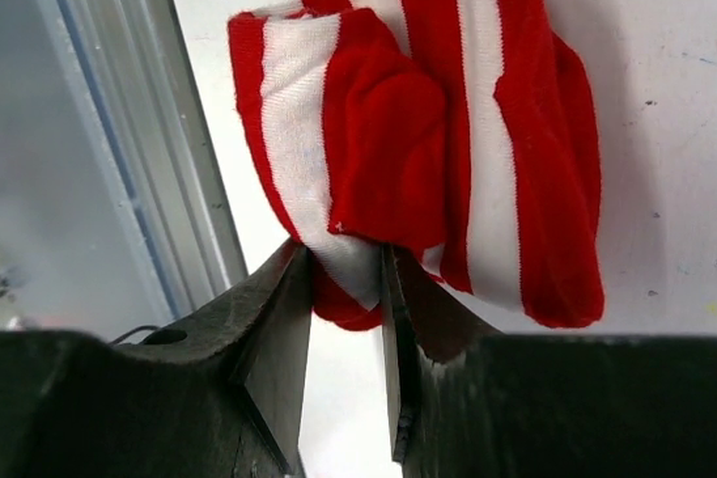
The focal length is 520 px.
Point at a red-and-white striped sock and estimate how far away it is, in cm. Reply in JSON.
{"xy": [418, 110], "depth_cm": 11.2}
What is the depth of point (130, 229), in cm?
28.4
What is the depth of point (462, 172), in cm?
11.7
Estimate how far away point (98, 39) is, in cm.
22.3
